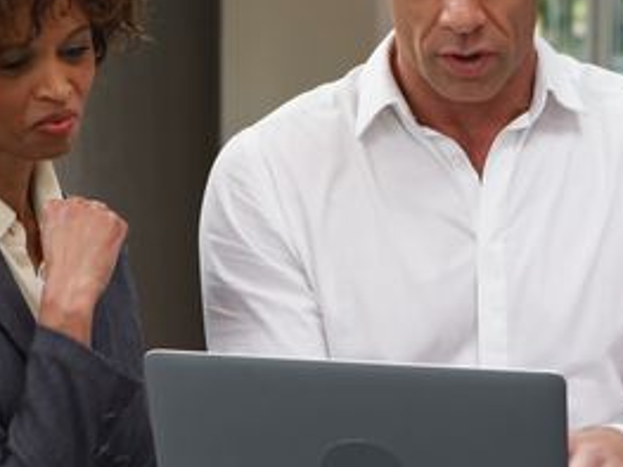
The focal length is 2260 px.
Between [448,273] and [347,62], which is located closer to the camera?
[448,273]

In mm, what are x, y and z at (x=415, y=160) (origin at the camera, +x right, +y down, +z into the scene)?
(145, -102, 3137)

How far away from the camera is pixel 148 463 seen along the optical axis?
2.83 meters

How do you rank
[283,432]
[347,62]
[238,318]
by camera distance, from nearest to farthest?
[283,432]
[238,318]
[347,62]

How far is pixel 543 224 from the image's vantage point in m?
3.08

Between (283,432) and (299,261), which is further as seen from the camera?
(299,261)

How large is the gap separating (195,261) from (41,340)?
25.0 feet

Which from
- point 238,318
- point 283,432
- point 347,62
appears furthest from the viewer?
point 347,62

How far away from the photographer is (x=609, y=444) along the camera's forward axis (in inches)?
105

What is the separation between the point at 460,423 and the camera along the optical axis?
241cm

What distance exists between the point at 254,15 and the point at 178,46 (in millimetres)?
2746

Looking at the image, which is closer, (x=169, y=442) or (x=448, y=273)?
(x=169, y=442)

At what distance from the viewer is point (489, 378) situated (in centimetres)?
238

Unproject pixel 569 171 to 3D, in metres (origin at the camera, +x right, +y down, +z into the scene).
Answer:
(0.36, -0.09, 3.13)

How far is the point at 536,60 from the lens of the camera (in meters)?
3.16

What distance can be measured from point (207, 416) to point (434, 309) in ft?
2.04

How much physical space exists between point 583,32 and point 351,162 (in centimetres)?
1334

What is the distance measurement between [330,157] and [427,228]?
17 centimetres

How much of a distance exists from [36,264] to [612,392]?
0.78 m

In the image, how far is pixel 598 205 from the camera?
3100 millimetres

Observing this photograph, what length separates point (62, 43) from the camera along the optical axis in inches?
108

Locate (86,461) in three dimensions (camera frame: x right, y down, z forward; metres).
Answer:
(-0.26, 0.26, 2.65)

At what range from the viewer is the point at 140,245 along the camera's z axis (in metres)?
9.80
